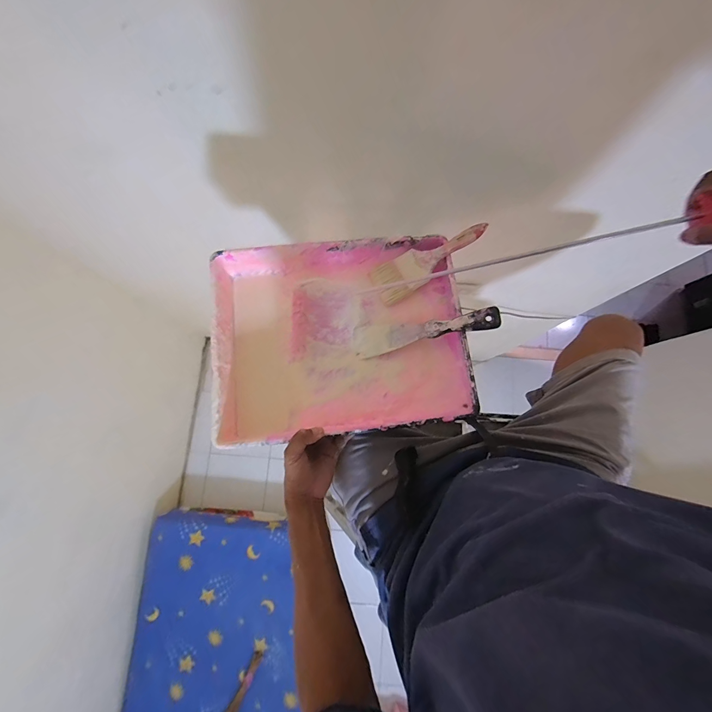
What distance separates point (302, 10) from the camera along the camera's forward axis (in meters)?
0.591

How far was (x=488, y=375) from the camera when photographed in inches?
102.75

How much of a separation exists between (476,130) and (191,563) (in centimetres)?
233.4

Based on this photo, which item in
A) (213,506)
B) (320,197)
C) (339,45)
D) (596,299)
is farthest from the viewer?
(213,506)

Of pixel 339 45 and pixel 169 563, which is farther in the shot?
pixel 169 563

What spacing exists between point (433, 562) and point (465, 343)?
10.57 inches

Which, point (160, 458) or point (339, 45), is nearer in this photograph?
point (339, 45)

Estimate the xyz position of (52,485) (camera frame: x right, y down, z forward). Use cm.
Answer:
(-130.8, 55.7, 142.3)

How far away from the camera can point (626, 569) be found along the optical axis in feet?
0.757

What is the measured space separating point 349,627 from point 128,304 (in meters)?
1.930

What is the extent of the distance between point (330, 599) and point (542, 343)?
254.3cm

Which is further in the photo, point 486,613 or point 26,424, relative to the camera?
point 26,424

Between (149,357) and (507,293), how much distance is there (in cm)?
191.6

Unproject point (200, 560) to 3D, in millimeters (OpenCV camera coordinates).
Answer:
(-880, 1153, 1862)

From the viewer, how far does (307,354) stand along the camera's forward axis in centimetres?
50.4

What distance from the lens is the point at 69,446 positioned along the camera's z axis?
153.4 centimetres

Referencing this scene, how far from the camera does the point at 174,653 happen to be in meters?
1.851

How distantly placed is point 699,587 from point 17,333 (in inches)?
80.42

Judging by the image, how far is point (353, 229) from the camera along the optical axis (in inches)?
37.27

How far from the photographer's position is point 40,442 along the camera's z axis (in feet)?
4.628

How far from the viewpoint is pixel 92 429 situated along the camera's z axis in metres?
1.641

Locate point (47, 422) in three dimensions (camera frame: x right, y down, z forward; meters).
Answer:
(-1.353, 0.290, 1.447)

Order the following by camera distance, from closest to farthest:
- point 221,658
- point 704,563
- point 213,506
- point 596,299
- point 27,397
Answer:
point 704,563
point 596,299
point 27,397
point 221,658
point 213,506
